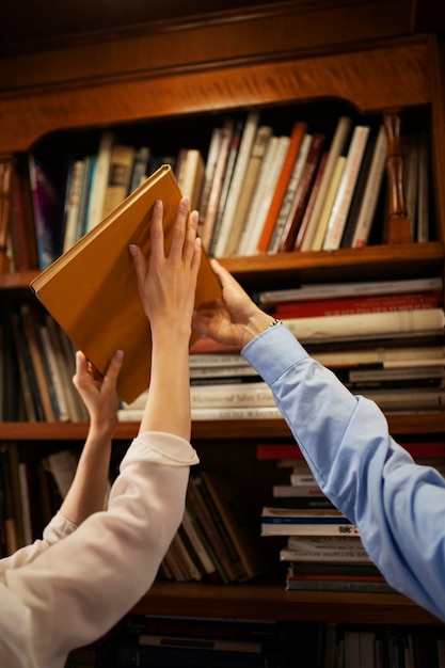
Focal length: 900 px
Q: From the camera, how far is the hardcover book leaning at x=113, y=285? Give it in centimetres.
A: The depth is 130 centimetres.
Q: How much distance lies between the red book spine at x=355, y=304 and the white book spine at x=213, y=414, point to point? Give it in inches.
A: About 12 inches apart.
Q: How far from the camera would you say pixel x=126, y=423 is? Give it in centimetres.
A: I'd say 153 centimetres.
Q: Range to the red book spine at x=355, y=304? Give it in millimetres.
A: Estimated at 1543 millimetres.
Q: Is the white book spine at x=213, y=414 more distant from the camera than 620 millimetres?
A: yep
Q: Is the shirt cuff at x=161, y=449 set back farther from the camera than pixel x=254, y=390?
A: nope
